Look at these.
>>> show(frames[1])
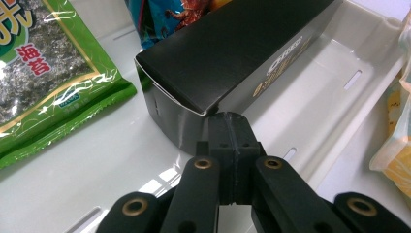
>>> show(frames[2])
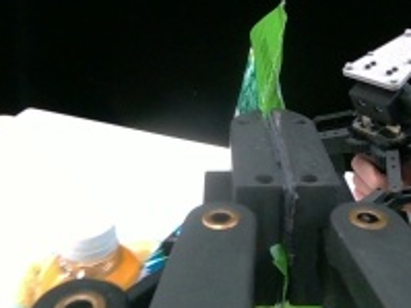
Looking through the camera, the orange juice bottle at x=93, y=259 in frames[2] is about 9.3 inches away.
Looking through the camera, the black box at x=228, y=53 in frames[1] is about 3.7 inches away.
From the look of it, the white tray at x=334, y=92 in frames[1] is 7.0 inches from the camera.
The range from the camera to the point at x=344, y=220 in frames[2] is 2.9 inches.
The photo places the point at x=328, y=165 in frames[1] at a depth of 4.0 inches.
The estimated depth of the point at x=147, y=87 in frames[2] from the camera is 57.6 inches.
